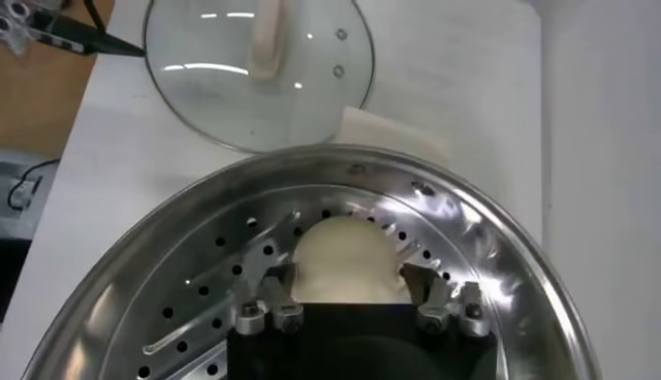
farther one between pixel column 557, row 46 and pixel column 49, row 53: pixel column 49, row 53
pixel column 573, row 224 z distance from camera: 428 mm
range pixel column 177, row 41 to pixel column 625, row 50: 542 mm
